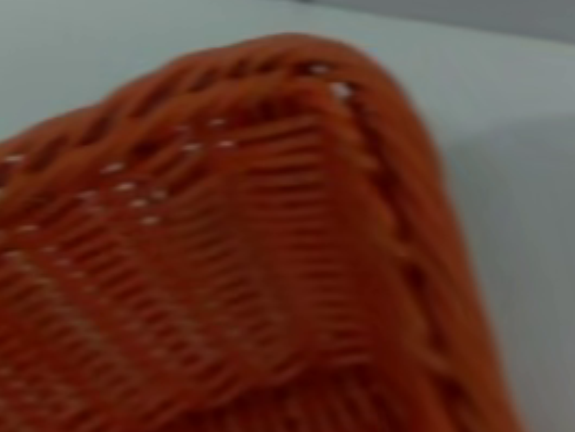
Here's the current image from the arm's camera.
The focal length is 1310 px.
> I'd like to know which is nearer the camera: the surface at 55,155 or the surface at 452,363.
The surface at 452,363.
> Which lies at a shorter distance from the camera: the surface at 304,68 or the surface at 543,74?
The surface at 304,68.
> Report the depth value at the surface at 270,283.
Roughly 30.3 centimetres.
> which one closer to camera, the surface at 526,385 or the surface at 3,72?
The surface at 526,385.
